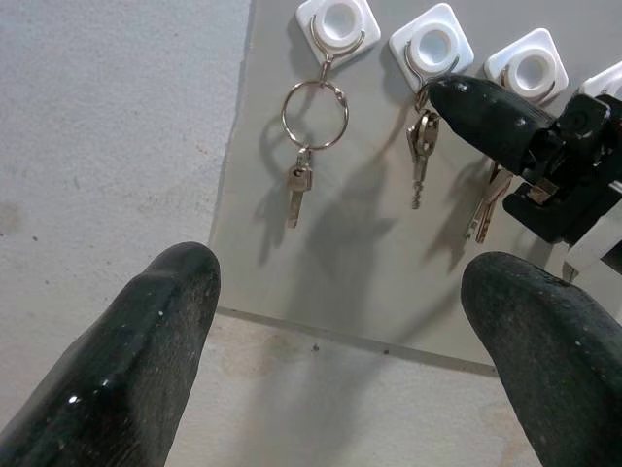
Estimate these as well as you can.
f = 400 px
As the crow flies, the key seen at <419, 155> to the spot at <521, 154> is 9 centimeters.
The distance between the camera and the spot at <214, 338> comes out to 30 centimeters.
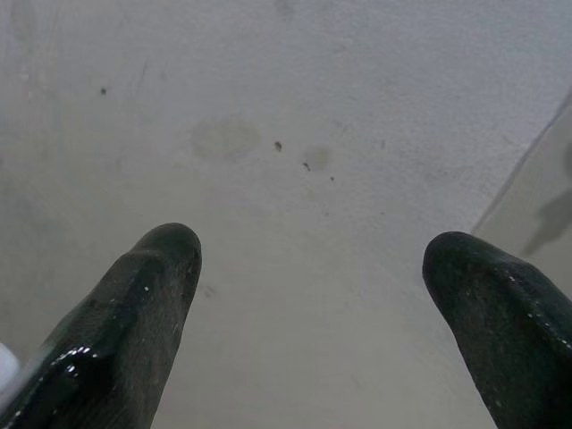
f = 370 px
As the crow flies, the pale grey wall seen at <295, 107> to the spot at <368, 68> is 7 centimeters.
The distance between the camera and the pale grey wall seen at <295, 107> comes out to 32 centimeters.
